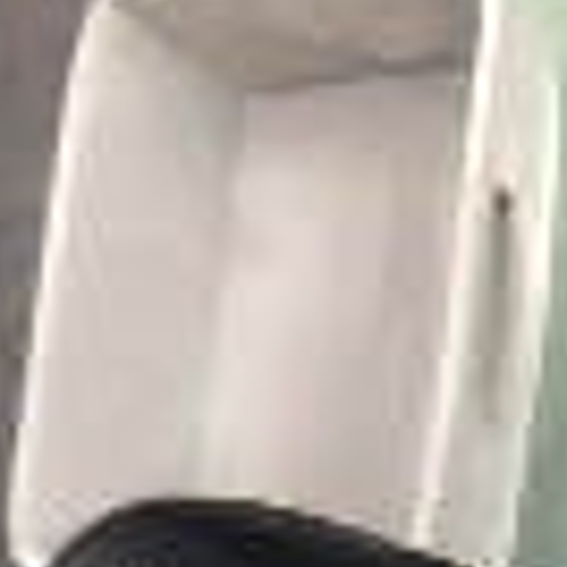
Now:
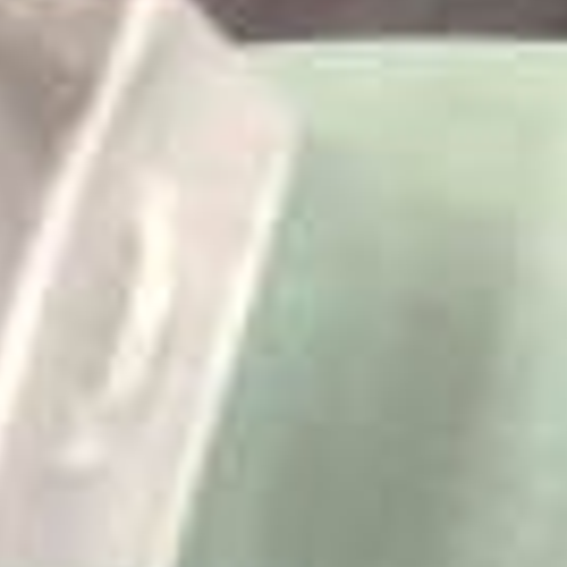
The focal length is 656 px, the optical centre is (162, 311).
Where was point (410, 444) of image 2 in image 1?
out of view
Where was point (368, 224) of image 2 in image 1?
out of view
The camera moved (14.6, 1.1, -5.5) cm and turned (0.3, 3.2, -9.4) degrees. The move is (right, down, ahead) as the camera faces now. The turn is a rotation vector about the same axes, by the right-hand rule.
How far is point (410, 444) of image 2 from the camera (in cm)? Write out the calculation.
Same point in image 1: out of view, so can't triangulate
Depth by eye ≈ 32.7 cm
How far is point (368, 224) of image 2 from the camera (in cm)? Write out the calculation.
Same point in image 1: out of view, so can't triangulate
Depth by eye ≈ 36.8 cm
